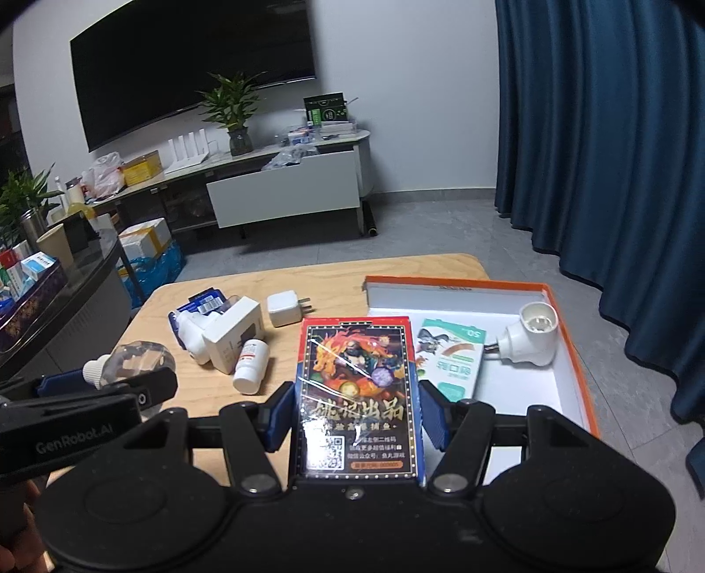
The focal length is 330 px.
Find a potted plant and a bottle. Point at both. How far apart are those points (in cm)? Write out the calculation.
Potted plant: pixel (231, 104), depth ≈ 113.4 cm
Bottle: pixel (250, 366), depth ≈ 32.6 cm
Offset in the image plane ≈ 103.8 cm
Depth offset = 113.4 − 32.6 = 80.8 cm
Straight-line distance = √(offset in the image plane² + depth offset²) = √(103.8² + 80.8²) = 131.5 cm
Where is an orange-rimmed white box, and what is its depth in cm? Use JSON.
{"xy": [488, 305], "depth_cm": 38.0}
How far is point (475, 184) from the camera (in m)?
1.65
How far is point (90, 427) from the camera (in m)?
0.08
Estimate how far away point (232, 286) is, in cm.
51.2
